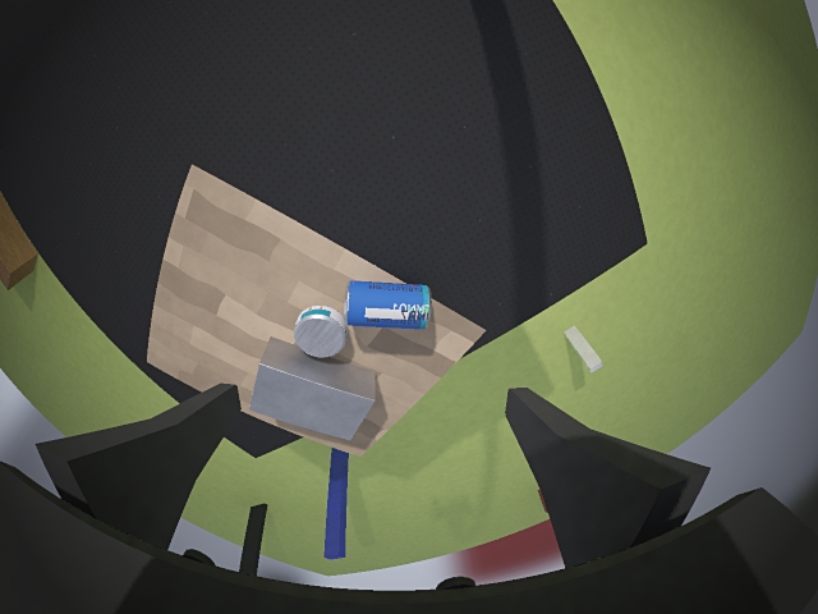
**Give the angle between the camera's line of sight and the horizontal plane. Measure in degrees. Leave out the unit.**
58

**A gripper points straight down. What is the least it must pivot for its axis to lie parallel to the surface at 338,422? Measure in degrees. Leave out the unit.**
90

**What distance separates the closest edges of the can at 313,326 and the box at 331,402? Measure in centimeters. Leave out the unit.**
1.6

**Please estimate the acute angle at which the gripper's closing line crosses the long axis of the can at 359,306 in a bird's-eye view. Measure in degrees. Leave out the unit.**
5

